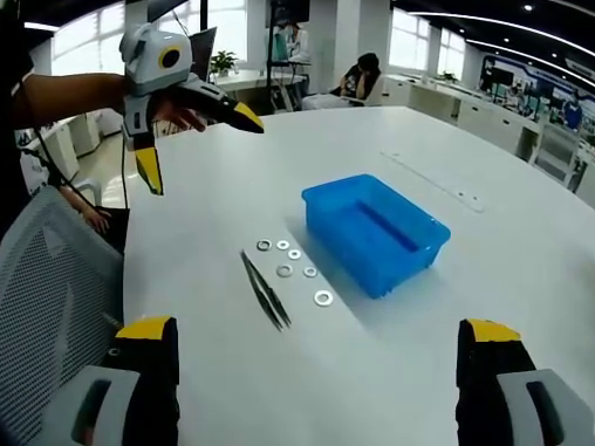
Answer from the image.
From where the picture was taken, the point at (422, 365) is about nineteen centimetres away.
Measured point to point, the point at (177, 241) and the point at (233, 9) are four hundred forty-seven centimetres apart.
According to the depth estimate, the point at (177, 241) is thirty-three centimetres from the camera.
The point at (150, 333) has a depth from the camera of eight centimetres.
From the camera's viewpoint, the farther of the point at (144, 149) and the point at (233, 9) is the point at (233, 9).
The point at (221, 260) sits thirty centimetres from the camera.
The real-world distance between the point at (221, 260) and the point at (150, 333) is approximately twenty-two centimetres.
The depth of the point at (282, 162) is fifty-two centimetres.
